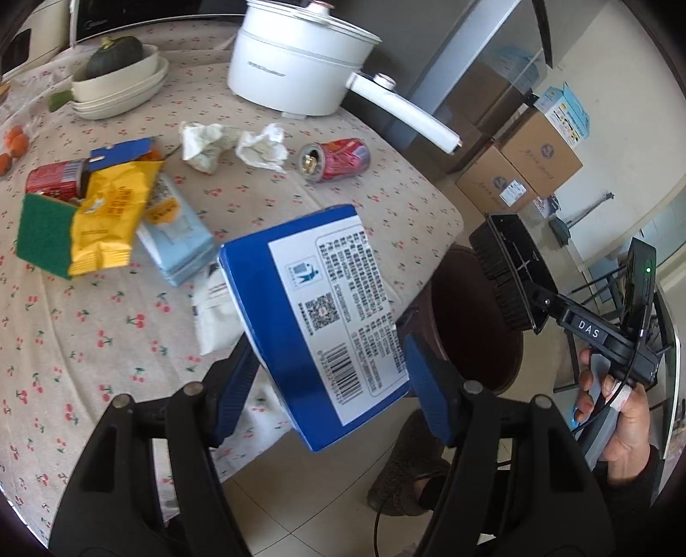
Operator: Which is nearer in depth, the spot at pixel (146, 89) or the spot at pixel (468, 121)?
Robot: The spot at pixel (146, 89).
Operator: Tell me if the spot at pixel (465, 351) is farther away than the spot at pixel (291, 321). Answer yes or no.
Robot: Yes.
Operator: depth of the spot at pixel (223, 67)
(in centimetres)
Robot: Approximately 37.7 cm.
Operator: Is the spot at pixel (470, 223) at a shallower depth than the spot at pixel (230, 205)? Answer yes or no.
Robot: No.
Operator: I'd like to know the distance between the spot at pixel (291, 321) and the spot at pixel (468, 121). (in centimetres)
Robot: Approximately 91.2 cm.
